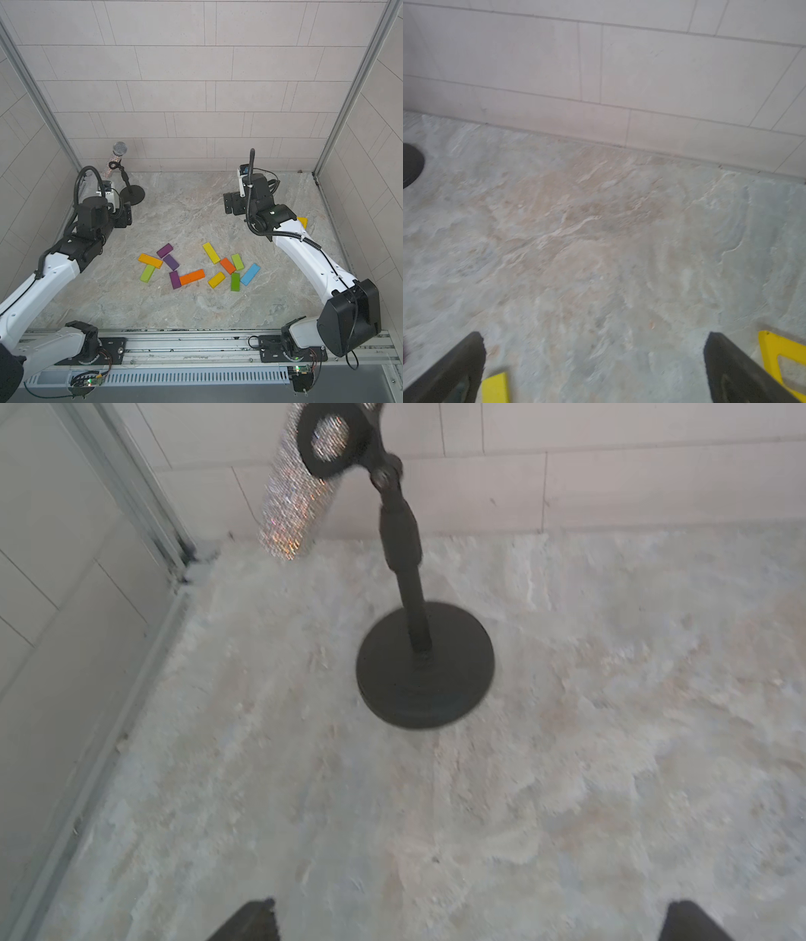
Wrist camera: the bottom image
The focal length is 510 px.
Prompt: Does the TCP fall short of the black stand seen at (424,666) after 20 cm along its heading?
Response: yes

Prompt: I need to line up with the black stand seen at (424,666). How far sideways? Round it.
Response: Roughly 0.04 m left.

